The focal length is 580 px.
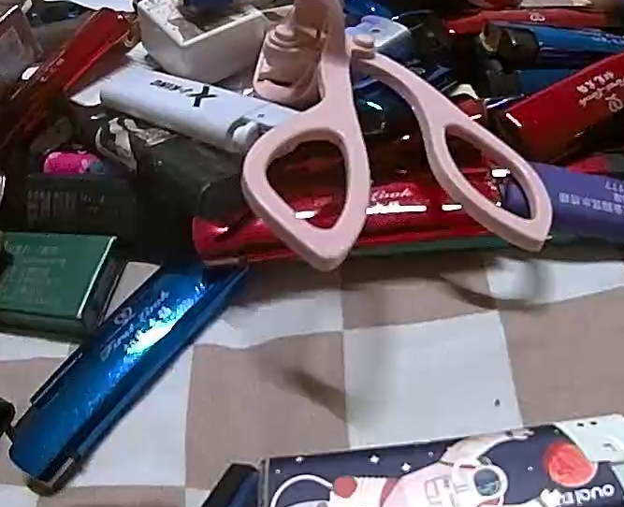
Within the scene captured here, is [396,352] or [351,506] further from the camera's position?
[396,352]

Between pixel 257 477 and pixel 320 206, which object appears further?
pixel 320 206

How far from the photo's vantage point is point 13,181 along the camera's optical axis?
0.180 m

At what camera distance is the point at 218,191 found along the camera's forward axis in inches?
5.54

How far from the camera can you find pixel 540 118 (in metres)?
0.156

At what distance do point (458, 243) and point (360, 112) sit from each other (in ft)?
0.145

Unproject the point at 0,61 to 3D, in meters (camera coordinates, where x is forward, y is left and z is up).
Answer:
(0.165, 0.107, 0.065)

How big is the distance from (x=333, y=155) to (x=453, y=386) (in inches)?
2.70

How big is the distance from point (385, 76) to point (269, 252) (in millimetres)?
58

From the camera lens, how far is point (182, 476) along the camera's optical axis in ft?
0.392

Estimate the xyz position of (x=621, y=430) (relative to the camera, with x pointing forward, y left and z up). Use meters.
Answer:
(0.102, -0.063, -0.036)

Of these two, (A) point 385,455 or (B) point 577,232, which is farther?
(B) point 577,232

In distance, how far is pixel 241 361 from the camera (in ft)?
0.455

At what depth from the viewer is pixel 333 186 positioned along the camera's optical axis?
151 millimetres

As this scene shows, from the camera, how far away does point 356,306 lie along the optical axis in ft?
0.476

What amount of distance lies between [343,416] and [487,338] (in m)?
0.040

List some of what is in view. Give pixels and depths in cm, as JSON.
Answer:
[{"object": "astronaut-print lighter", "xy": [460, 495], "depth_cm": 9.8}]

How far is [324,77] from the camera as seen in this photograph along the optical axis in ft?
0.472
